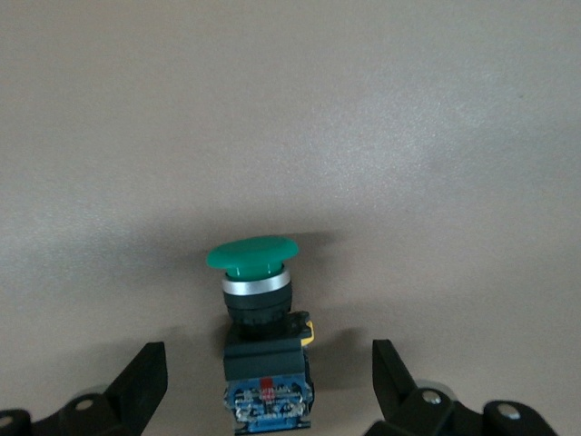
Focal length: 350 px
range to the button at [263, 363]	0.143m.
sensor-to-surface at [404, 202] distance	0.162m.
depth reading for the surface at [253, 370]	0.143m.
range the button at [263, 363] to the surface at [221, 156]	0.093m.
